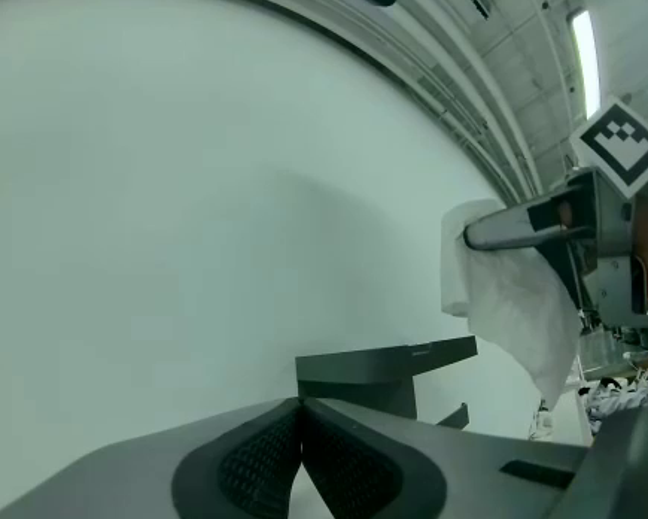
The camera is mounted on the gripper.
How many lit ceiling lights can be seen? There is one lit ceiling light.
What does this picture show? A wide-angle view from a gripper facing a large pale wall or board, with a piece of white paper or cloth-like material hanging near another gripper-like device on the right.
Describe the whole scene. A large, smooth, pale surface fills most of the left and centre, with the dark jaws of a gripper at the bottom. On the right, a metallic device with a black-and-white square marker is next to hanging white material. Pipes and a bright light run along the ceiling above, and some clutter is visible in the lower right.
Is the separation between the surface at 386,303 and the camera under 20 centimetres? No
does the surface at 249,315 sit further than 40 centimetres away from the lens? No
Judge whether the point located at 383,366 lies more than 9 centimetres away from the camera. Yes
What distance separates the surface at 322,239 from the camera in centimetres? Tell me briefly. Maybe 27.1 centimetres.
